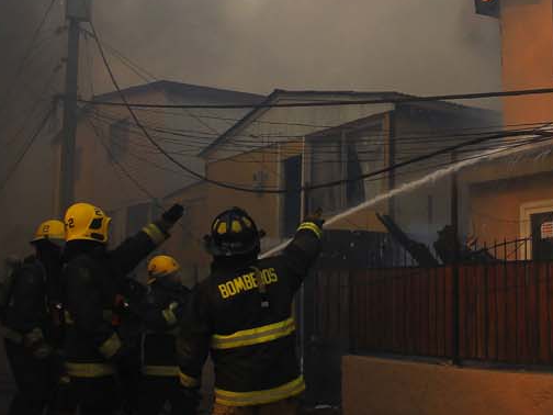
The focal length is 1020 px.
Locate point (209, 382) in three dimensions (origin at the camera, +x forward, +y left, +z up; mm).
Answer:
(13918, 826, -2242)

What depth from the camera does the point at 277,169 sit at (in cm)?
2321

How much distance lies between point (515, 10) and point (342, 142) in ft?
18.3

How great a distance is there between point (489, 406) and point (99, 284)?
156 inches

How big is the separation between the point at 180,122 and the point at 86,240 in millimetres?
27527

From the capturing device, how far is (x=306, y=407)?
12134 millimetres

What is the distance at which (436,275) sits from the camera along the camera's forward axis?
33.5 ft

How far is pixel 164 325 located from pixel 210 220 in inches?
696

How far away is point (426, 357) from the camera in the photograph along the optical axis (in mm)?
10296

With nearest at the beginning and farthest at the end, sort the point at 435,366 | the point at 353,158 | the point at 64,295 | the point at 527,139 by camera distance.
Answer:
the point at 64,295, the point at 435,366, the point at 527,139, the point at 353,158

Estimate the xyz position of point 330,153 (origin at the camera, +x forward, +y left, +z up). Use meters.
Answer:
(21.80, -1.16, 1.15)

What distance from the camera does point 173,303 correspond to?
894 cm

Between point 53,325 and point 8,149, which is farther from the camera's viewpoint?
point 8,149

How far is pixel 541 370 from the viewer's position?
895 cm

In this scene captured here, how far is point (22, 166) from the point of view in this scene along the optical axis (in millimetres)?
32906

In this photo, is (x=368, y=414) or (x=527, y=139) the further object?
(x=527, y=139)

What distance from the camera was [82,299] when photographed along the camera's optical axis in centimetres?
627

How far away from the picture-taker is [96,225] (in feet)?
21.3

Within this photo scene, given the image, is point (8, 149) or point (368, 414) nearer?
point (368, 414)

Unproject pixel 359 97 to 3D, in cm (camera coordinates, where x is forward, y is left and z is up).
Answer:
(2192, -177, 236)

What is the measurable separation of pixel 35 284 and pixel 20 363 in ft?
2.48

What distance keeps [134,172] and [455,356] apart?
2577 cm

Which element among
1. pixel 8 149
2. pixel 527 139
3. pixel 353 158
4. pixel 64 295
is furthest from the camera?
pixel 8 149
